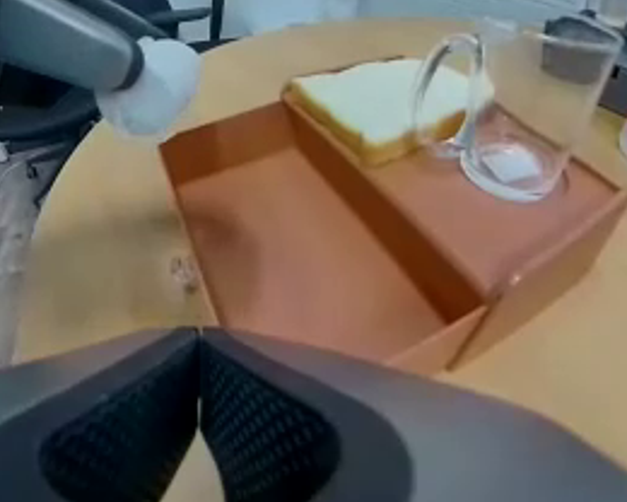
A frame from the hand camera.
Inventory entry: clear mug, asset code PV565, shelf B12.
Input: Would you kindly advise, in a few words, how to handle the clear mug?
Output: Grip it gently by the handle.
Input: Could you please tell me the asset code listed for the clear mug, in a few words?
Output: PV565
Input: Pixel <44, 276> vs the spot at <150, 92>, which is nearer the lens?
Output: The spot at <150, 92>.
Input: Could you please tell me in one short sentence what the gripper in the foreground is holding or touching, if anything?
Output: The gripper's jaws are closed together and do not appear to be holding anything.
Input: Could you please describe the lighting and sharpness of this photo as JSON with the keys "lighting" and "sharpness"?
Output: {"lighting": "bright indoor", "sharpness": "somewhat soft"}
